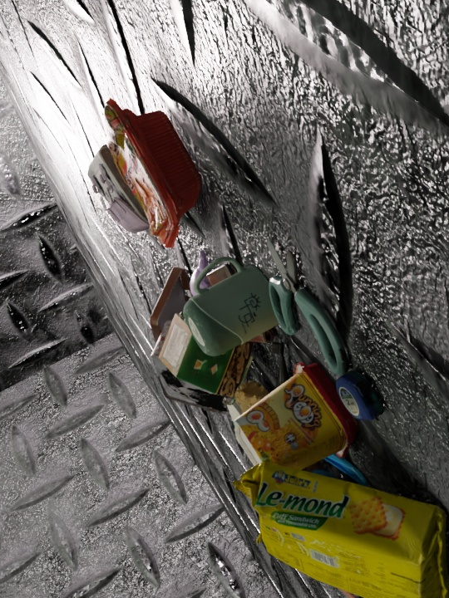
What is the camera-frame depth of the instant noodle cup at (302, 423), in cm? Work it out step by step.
Edge pixels: (241, 447), (337, 394)
Actual size across the view ≈ 13.6 cm
Size in the image = √((337 − 241)² + (447 − 394)²) = 110 px
Focal length ≈ 760 px
Depth = focal length × actual size ÷ size in the image = 760 × 13.6 ÷ 110 = 94.0 cm
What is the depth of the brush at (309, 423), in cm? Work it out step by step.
Edge pixels: (234, 423), (357, 423)
Actual size across the view ≈ 17.3 cm
Size in the image = 357 − 234 = 123 px
Depth = focal length × actual size ÷ size in the image = 760 × 17.3 ÷ 123 = 106.9 cm
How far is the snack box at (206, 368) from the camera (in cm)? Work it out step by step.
Edge pixels: (158, 341), (245, 377)
Actual size across the view ≈ 14.5 cm
Size in the image = √((245 − 158)² + (377 − 341)²) = 94 px
Depth = focal length × actual size ÷ size in the image = 760 × 14.5 ÷ 94 = 117.2 cm
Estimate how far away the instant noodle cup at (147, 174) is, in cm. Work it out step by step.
Edge pixels: (108, 99), (177, 236)
Actual size across the view ≈ 20.6 cm
Size in the image = √((177 − 108)² + (236 − 99)²) = 153 px
Depth = focal length × actual size ÷ size in the image = 760 × 20.6 ÷ 153 = 102.3 cm
